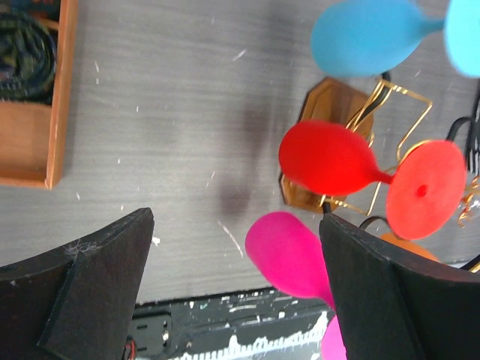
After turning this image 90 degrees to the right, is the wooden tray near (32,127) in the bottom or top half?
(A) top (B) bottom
(A) top
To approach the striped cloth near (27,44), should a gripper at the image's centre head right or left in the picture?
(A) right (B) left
(B) left
